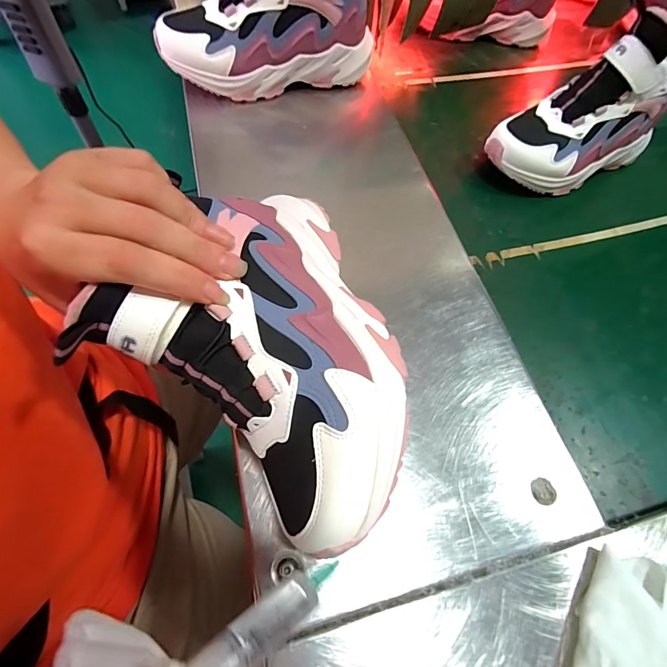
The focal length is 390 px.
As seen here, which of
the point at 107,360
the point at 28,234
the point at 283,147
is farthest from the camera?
the point at 283,147

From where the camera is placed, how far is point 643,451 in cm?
31.0

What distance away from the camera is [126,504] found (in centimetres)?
32.0

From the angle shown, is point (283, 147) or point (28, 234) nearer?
point (28, 234)

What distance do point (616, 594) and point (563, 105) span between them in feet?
1.518

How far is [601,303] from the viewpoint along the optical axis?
38.4 centimetres

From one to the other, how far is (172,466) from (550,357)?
0.394m

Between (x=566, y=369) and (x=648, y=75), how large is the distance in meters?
0.320

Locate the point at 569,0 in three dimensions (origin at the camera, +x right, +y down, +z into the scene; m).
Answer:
(0.452, -0.632, 0.750)

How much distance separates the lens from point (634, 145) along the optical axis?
0.468m

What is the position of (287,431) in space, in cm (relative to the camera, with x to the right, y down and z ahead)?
(-2.3, 5.1, 19.9)

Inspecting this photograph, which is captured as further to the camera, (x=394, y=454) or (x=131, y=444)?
(x=131, y=444)

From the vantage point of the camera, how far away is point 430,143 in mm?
495

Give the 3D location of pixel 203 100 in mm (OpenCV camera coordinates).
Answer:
(-149, -267, 466)

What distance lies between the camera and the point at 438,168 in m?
0.478

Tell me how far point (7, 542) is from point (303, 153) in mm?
515

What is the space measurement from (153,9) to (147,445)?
2.367 meters

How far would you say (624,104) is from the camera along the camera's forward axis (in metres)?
0.414

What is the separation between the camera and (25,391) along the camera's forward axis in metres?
0.227

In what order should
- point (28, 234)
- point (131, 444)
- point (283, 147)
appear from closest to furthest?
point (28, 234) → point (131, 444) → point (283, 147)

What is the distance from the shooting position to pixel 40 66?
2.792 ft

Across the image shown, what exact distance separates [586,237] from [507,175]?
4.50 inches

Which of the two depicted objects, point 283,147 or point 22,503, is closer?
point 22,503
